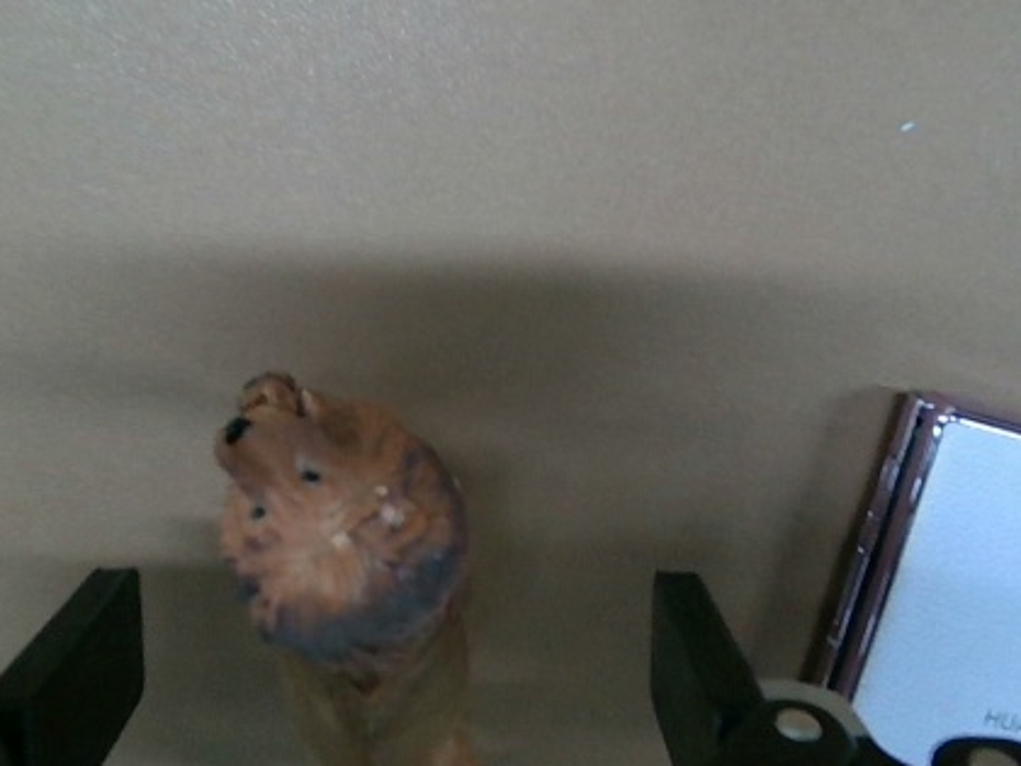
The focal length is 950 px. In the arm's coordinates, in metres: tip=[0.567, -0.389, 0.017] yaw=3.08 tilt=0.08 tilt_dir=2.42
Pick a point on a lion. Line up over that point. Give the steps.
Lion: at (351, 550)
Going straight down, the gripper lands at: (398, 600)
Offset right in the image ~ -0.005 m
Offset up in the image ~ 0.029 m
Image right, in the arm's axes = (cos(yaw), sin(yaw)) = (cos(3.08), sin(3.08)) = (-0.998, 0.062)
Image up, in the arm's axes = (-sin(yaw), cos(yaw)) = (-0.062, -0.998)
Move = offset right * image right + offset up * image up = -0.005 * (-0.998, 0.062) + 0.029 * (-0.062, -0.998) = (0.003, -0.029) m
New position = tip + move = (0.567, -0.389) + (0.003, -0.029) = (0.570, -0.418) m
Length of the move = sqrt(0.003**2 + (-0.029)**2) = 0.029 m
Lined up before the move (within 0.02 m)? 0.029 >= 0.02, so no
